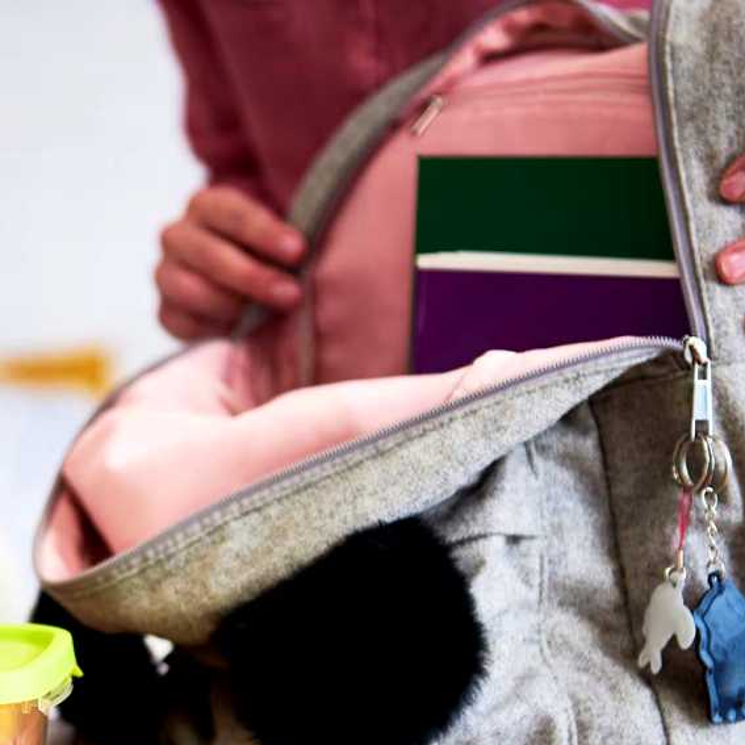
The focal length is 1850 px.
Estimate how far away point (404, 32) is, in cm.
104.9
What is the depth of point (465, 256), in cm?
87.7
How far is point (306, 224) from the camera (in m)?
0.960
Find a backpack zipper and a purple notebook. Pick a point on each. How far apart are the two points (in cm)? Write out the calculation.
Backpack zipper: pixel (367, 440), depth ~ 78.4 cm
Purple notebook: pixel (536, 305), depth ~ 85.2 cm
Gap in the image plane ~ 10.1 cm
Depth gap = 85.2 - 78.4 = 6.8 cm
Distance = sqrt(gap in the image plane**2 + depth gap**2) = sqrt(10.1**2 + 6.8**2) = 12.2 cm
